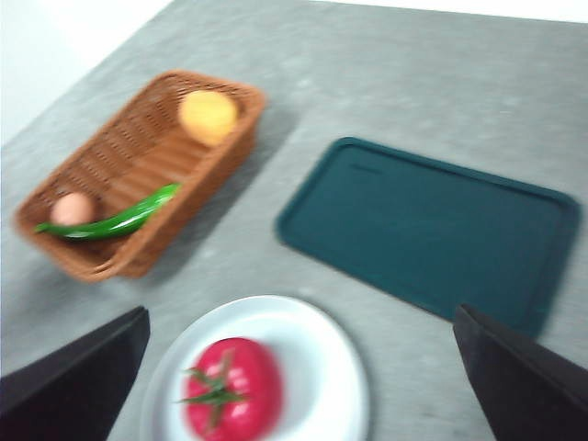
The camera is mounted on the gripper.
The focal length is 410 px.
In the depth comparison of the tomato and the tray, the closer one is the tomato.
The physical length of the tray comes to roughly 26.4 cm.
The vector from the basket at (138,156) to the tray at (431,230) has a length of 39.5 cm.
From where the picture was taken, the basket is about 56.4 cm away.
